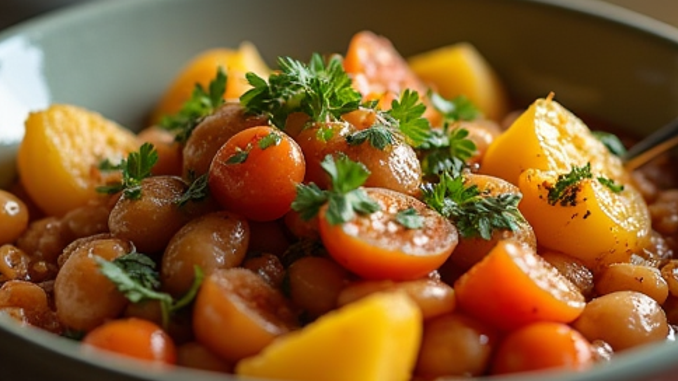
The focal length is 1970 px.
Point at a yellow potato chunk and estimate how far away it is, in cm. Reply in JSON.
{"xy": [348, 348], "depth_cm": 36.9}
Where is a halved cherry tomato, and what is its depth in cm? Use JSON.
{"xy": [390, 238], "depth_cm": 39.9}
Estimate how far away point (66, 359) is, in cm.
36.5
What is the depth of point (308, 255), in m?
0.410
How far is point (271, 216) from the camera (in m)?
0.417
